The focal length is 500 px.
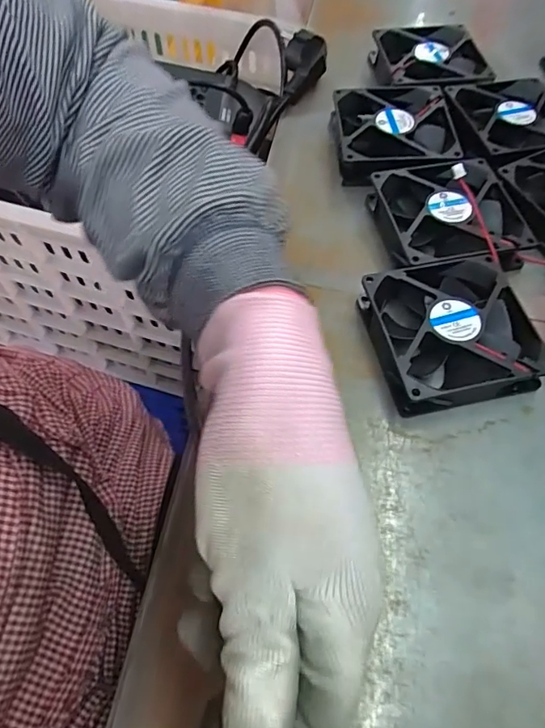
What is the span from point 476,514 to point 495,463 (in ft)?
0.110

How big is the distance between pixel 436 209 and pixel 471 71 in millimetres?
185

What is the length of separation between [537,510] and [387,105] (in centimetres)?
33.4

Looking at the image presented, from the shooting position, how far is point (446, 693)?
0.755ft

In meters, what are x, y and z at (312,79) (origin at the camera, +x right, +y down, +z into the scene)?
(0.037, -0.266, 0.467)

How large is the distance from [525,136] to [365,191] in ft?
0.440

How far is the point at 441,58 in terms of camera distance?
0.453m

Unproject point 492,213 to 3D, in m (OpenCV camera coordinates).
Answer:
(0.165, -0.113, 0.375)

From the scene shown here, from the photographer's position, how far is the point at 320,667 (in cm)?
15.5

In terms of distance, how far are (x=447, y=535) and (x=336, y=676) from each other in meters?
0.135

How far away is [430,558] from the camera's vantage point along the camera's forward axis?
10.27 inches

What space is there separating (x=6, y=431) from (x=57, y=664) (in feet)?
0.473

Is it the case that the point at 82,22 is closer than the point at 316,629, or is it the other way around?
the point at 316,629

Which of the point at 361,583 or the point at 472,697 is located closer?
the point at 361,583

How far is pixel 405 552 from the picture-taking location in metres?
0.262

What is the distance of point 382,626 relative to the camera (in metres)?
0.245

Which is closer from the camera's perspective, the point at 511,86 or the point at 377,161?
the point at 377,161

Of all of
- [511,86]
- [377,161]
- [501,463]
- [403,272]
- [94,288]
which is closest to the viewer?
[501,463]

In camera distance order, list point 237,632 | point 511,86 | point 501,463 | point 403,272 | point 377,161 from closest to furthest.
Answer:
point 237,632
point 501,463
point 403,272
point 377,161
point 511,86

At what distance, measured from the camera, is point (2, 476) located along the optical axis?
28.2 cm

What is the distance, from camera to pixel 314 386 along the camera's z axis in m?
0.181

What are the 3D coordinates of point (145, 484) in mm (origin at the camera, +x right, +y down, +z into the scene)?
(-101, 95, 399)

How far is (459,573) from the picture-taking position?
0.257m
